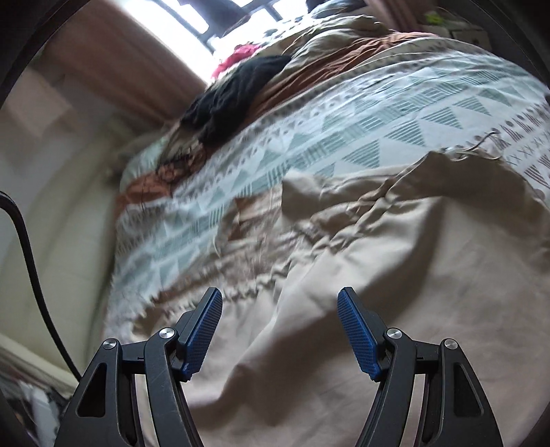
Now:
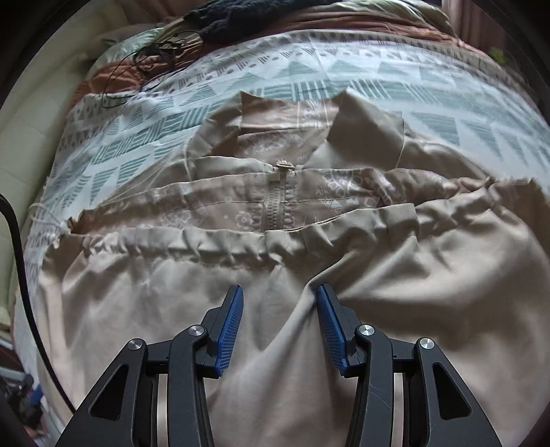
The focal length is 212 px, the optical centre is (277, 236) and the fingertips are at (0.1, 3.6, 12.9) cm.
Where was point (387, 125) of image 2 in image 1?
[310, 188]
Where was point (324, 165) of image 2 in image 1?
[279, 229]
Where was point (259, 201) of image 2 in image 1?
[251, 259]
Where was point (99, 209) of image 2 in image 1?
[171, 288]
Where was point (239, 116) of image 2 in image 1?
[237, 214]
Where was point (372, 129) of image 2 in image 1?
[300, 196]
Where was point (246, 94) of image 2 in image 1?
[238, 198]
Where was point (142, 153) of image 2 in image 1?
[190, 248]
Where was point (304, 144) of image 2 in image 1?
[273, 220]
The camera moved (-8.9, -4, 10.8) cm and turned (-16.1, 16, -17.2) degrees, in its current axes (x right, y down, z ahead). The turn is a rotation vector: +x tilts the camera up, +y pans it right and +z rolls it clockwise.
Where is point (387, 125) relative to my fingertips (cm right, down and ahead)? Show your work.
In image 1: (310, 188)
Lens distortion: too large to triangulate
Depth ≈ 13.5 cm
Right of the camera ≈ 8.8 cm
Down from the camera ≈ -8.8 cm
Offset = (right, down, depth) − fingertips = (8.8, -8.8, 13.5) − (0.1, 3.6, 12.9) = (8.7, -12.4, 0.6) cm
Would closing now pinch that exact spot? no
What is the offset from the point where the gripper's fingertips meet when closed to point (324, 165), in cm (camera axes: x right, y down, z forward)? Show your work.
In image 1: (279, 229)
Lens distortion: small
Without the rotation = (279, 229) rotated by (16.1, -16, 17.2) degrees = (229, 158)
Parallax in x = 229 − 324 = -95 px
Pixels from centre = 229 − 277 = -48 px
Depth = (focal length × move right − pixels from centre × move ahead) / parallax = (212 × (-8.9) − (-48) × 10.8) / (-95) = (-1886.8 − (-518.4)) / (-95) = -1368.4 / (-95) = 14.4 cm
Right of the camera ≈ 3.4 cm
Down from the camera ≈ -5.1 cm
Offset = (right, down, depth) − fingertips = (3.4, -5.1, 14.4) − (0.1, 3.6, 12.9) = (3.3, -8.7, 1.5) cm
Would closing now pinch that exact spot? no
